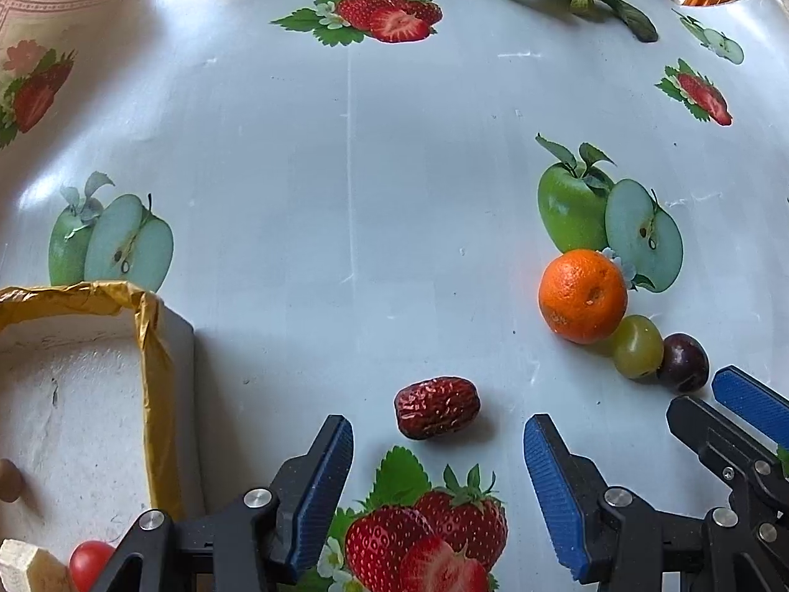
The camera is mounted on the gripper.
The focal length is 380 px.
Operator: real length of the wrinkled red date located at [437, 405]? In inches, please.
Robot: 1.1 in
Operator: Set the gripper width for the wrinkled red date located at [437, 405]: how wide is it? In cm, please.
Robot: 1.9 cm
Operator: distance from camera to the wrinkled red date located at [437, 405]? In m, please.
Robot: 0.122 m
